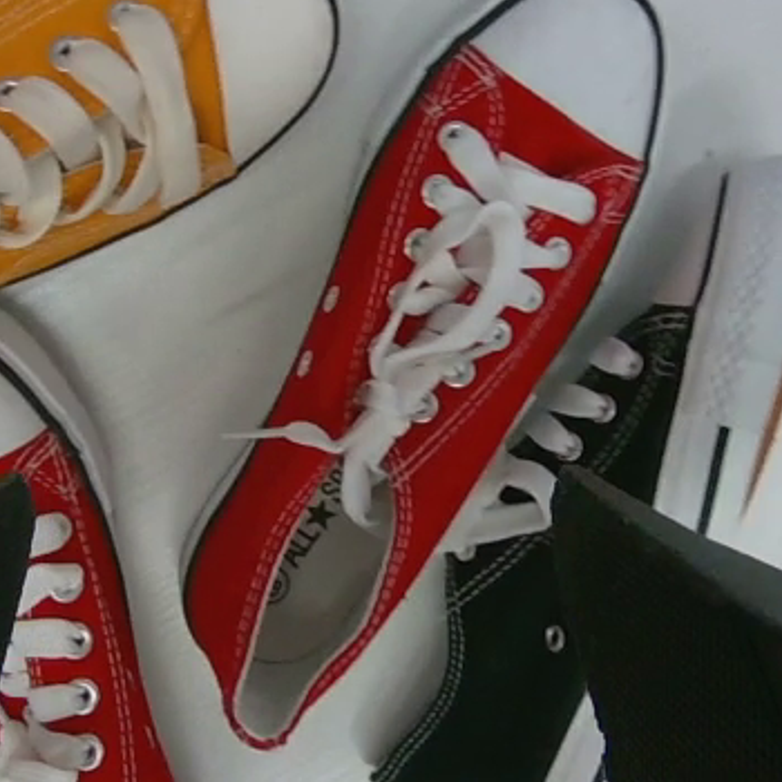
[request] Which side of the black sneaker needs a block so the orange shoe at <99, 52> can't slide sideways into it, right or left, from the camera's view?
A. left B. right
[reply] A
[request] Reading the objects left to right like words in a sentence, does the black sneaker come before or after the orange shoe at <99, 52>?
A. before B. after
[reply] B
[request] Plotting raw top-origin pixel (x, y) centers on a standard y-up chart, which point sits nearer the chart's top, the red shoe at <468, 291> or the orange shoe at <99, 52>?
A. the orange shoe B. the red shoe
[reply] B
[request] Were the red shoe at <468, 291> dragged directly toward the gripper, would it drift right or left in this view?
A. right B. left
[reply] B
